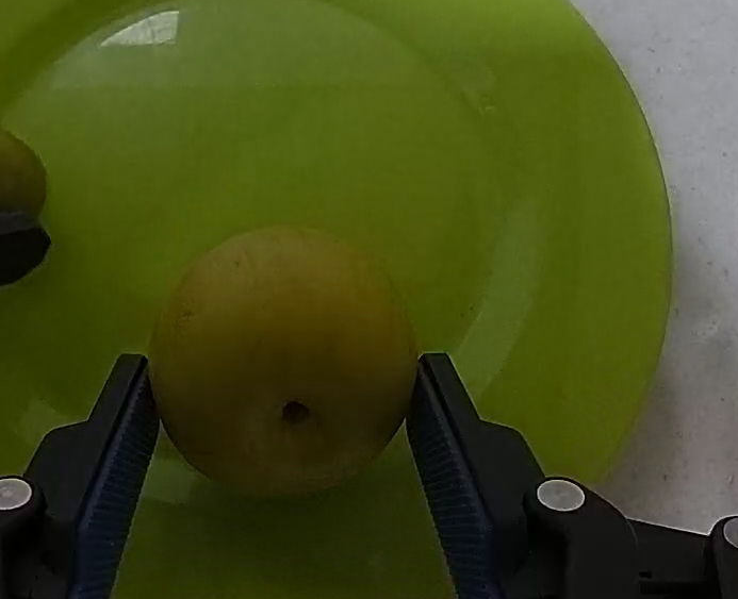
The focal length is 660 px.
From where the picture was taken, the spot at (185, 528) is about 12.7 cm away.
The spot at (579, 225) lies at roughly 15.5 cm from the camera.
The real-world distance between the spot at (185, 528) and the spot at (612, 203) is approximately 12.3 cm.
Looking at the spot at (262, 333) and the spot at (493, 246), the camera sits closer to the spot at (262, 333).
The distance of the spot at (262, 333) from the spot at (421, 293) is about 6.2 cm.
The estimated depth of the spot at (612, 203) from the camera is 15.5 cm.
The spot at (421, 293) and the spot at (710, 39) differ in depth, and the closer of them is the spot at (421, 293).
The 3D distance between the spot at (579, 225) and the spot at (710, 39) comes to 11.5 cm.
